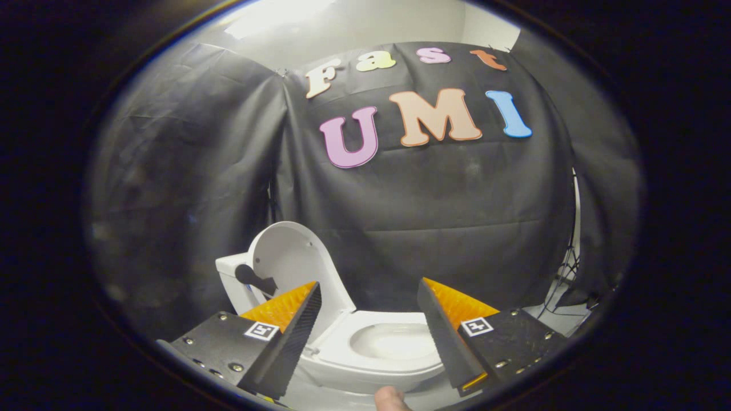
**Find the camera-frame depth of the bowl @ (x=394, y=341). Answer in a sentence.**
The estimated depth of the bowl @ (x=394, y=341) from the camera is 45.9 centimetres.

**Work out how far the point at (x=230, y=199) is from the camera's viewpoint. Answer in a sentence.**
Relative to the camera, the point at (x=230, y=199) sits at a depth of 63.1 centimetres.

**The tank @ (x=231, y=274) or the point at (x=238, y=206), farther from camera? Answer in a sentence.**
When the tank @ (x=231, y=274) and the point at (x=238, y=206) are compared by camera distance, the farther is the point at (x=238, y=206).

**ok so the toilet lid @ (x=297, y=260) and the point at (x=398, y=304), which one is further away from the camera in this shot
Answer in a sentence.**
Measured from the camera, the farther of the toilet lid @ (x=297, y=260) and the point at (x=398, y=304) is the point at (x=398, y=304).

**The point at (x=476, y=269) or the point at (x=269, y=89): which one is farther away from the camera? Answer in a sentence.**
Between the point at (x=269, y=89) and the point at (x=476, y=269), the one that lies farther from the camera is the point at (x=269, y=89).

